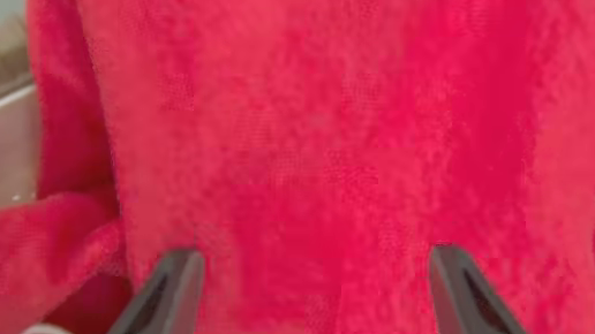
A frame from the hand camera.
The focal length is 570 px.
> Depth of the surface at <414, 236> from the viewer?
The surface at <414, 236> appears at a camera distance of 0.125 meters.
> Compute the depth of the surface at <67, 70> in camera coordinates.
In this image, the depth of the surface at <67, 70> is roughly 0.122 meters.
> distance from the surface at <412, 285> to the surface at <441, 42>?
The real-world distance between the surface at <412, 285> and the surface at <441, 42> is approximately 0.056 meters.
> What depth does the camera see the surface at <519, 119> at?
Relative to the camera, the surface at <519, 119> sits at a depth of 0.128 meters.
